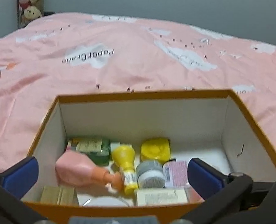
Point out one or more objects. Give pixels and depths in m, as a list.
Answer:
- green packet (93, 146): 0.384 m
- yellow bottle (125, 160): 0.359 m
- orange box (253, 121): 0.299 m
- pink bottle (80, 170): 0.325 m
- yellow lid (154, 148): 0.393 m
- grey jar (149, 174): 0.321 m

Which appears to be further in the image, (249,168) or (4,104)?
(4,104)

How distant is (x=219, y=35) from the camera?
1.238 meters

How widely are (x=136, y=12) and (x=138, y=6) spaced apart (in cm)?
5.5

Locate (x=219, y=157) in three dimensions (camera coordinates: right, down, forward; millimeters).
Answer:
(146, 81, 391)

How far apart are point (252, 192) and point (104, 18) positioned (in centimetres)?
133.8

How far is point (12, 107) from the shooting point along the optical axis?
16.99 inches

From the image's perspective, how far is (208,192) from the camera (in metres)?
0.104

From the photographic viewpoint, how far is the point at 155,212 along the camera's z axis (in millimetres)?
190

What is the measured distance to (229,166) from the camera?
0.374 m

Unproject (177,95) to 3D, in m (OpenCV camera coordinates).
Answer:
(0.062, -0.027, 0.367)

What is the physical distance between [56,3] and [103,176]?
2181mm

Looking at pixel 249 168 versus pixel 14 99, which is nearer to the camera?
pixel 249 168

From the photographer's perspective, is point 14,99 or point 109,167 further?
point 14,99

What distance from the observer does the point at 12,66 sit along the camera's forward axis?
23.46 inches

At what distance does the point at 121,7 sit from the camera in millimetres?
2010

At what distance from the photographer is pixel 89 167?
1.078 ft

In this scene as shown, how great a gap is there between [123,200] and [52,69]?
466 millimetres
